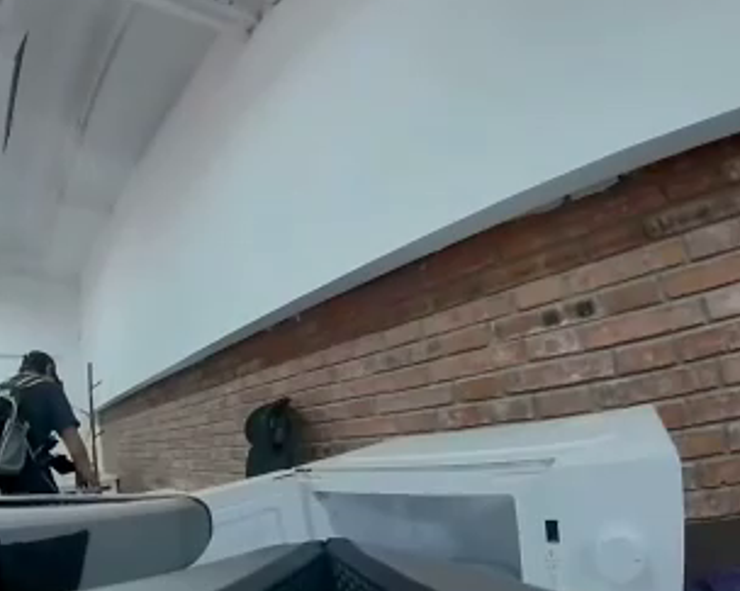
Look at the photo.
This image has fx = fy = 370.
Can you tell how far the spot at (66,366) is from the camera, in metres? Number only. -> 3.21
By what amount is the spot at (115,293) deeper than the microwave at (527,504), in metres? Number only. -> 2.19
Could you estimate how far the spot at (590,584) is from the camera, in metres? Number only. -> 0.21
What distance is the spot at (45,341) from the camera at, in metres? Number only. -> 3.13
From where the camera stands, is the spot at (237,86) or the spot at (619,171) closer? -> spot at (619,171)
